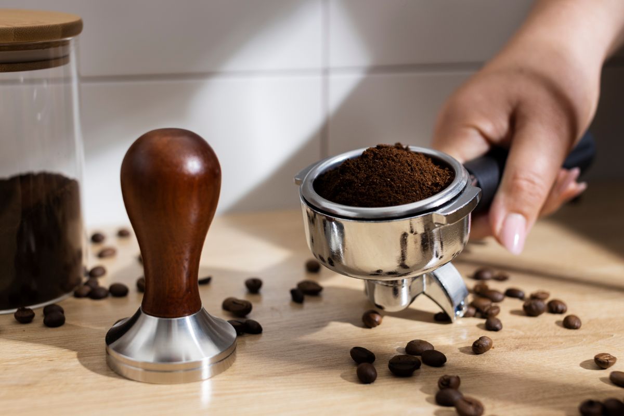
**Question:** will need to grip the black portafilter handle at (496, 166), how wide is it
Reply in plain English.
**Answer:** About 3.3 cm across.

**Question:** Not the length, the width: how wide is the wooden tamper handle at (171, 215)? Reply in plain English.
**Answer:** Somewhere near 3.5 cm.

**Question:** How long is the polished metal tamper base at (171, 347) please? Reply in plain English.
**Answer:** 5.5 cm.

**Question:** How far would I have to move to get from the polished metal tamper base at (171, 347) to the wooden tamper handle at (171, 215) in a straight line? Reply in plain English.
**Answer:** About 5.8 cm.

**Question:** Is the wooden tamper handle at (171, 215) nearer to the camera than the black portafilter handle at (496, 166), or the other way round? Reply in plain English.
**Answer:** The wooden tamper handle.

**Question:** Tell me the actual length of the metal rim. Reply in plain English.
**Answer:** Somewhere around 7.0 cm.

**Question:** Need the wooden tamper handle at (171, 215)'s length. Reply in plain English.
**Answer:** About 7.8 cm.

